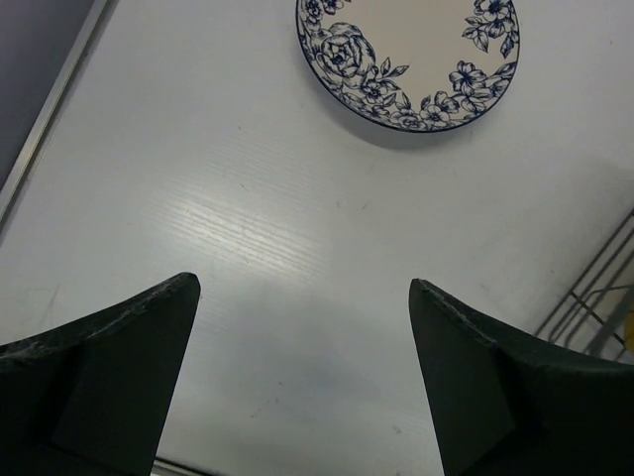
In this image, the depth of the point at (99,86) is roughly 35 centimeters.
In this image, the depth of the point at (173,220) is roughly 35 centimeters.
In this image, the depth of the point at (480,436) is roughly 8 centimeters.
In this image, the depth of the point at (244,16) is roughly 38 centimeters.
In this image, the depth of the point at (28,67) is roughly 34 centimeters.
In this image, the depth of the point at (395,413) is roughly 36 centimeters.
